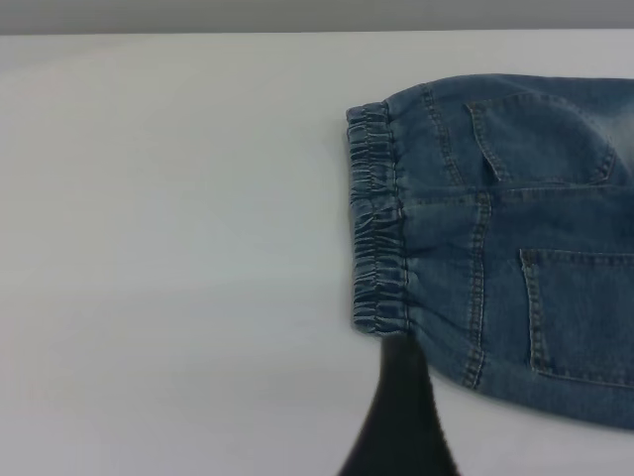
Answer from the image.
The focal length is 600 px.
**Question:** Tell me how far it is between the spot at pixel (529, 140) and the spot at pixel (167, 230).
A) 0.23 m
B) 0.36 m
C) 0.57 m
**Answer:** B)

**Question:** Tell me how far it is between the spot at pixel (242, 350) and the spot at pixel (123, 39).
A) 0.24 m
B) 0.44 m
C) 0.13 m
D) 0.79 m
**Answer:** B)

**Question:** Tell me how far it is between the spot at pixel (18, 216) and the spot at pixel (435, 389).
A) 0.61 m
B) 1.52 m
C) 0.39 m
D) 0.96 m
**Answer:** C)

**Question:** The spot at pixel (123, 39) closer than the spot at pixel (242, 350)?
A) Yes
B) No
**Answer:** B)

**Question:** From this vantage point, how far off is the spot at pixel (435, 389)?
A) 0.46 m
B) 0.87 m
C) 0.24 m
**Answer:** A)

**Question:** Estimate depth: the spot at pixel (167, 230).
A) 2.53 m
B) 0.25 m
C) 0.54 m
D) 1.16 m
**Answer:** C)

